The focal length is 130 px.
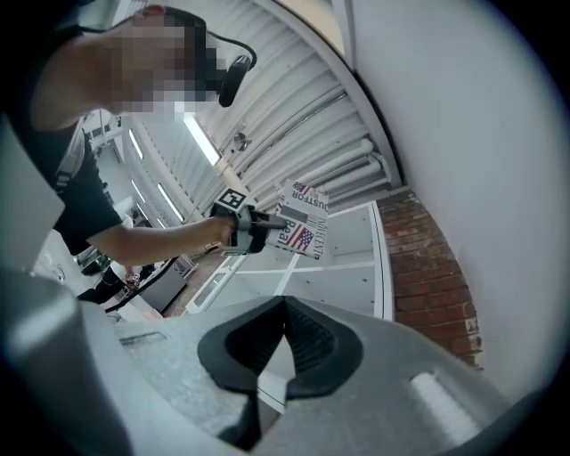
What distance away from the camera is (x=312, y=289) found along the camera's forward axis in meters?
0.454

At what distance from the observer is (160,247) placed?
0.228m

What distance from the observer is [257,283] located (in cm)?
65.2

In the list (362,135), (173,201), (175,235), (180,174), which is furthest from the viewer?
(173,201)

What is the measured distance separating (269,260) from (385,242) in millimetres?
765

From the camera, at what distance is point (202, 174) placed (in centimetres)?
241.6

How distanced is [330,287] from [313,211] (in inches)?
9.79

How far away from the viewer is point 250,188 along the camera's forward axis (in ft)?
7.021

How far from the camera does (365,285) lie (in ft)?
1.073

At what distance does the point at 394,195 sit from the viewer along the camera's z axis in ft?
3.096

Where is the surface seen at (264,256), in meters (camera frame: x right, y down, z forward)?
(-0.149, 0.214, 0.913)

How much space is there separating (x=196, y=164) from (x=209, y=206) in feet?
3.453

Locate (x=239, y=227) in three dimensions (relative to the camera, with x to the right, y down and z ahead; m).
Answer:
(-0.105, 0.003, 0.294)

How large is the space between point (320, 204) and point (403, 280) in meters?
0.490

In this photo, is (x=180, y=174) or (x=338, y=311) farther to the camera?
(x=180, y=174)

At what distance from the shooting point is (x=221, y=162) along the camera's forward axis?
1866 millimetres

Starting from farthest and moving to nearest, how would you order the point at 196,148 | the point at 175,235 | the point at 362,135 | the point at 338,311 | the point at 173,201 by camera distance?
the point at 173,201 > the point at 196,148 > the point at 362,135 > the point at 175,235 > the point at 338,311

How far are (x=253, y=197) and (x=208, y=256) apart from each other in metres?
2.485

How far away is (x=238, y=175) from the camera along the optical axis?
6.862 feet

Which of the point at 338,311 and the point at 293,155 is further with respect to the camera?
the point at 293,155

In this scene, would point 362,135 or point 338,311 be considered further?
point 362,135

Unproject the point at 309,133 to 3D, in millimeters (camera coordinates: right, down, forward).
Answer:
(262, -1021, 1294)

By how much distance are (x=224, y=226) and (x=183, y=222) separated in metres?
4.263
